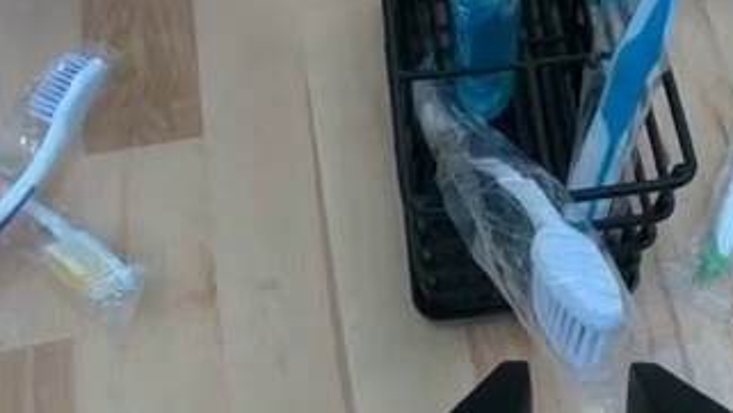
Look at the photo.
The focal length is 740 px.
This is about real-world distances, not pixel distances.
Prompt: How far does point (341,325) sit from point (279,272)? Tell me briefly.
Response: roughly 3.2 centimeters

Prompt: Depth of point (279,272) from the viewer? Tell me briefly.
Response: 28.7 centimeters.

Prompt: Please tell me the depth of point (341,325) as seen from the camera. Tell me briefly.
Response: 27.6 centimeters.

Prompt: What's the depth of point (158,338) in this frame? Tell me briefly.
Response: Close to 28.3 centimeters.

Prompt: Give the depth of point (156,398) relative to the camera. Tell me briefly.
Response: Estimated at 27.4 centimeters.

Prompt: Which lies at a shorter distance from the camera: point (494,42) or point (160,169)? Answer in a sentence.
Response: Point (494,42) sits closer.

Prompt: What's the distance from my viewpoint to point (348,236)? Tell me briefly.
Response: Somewhere near 28.9 centimeters.

